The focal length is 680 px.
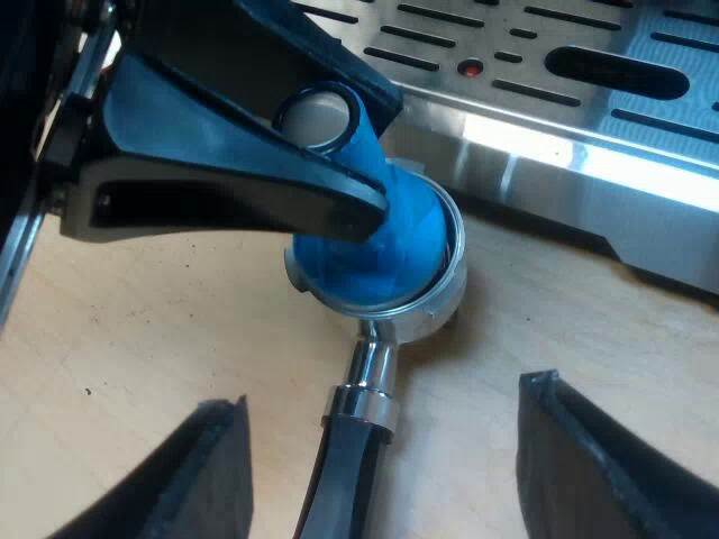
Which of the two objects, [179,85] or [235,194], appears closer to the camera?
[179,85]

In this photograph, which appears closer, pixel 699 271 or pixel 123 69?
pixel 123 69

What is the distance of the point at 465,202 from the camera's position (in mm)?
322

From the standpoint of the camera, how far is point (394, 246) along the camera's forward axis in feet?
0.67

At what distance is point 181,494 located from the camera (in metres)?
0.09

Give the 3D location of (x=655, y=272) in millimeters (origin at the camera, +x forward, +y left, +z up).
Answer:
(268, -111, 4)

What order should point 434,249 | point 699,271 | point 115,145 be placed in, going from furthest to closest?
point 699,271 > point 434,249 > point 115,145

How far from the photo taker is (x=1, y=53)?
5.06 inches

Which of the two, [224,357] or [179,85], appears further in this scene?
[224,357]

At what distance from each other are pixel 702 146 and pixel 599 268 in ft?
0.21

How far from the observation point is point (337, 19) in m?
0.32

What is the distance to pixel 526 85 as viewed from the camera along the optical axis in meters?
0.28

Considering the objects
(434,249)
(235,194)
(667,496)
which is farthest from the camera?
(434,249)

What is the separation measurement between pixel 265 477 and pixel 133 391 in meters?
0.07

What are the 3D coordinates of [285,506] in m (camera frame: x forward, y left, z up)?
(0.257, 0.031, -0.084)

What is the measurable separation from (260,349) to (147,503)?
0.701 feet

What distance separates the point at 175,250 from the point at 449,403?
6.02 inches

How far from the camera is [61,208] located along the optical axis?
150mm

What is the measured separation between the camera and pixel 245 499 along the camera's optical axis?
0.12 metres

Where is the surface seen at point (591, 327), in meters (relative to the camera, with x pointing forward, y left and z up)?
(0.278, -0.090, -0.018)

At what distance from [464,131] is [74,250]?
200mm

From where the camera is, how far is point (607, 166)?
0.25m

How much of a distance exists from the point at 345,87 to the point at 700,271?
157 mm
